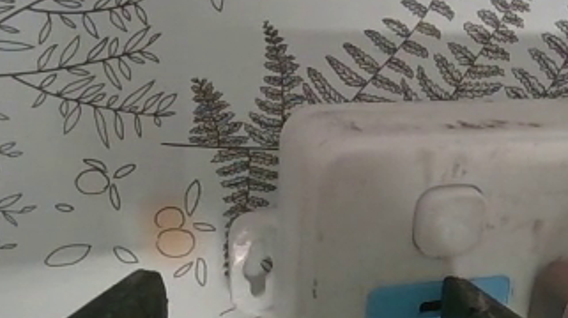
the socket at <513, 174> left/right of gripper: right
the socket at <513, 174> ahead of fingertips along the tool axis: 1.5cm
